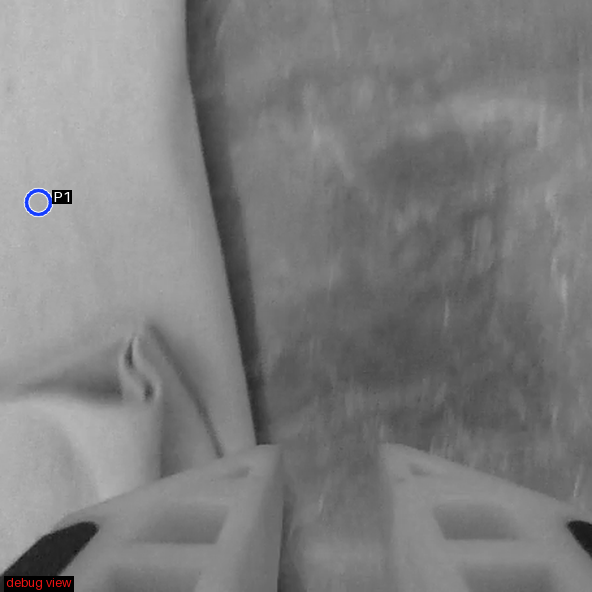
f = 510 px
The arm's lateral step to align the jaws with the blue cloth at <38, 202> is 2.5in to the left.
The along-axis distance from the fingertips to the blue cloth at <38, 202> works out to 1.5in.
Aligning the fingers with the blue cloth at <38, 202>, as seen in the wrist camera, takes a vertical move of 1.5in up.
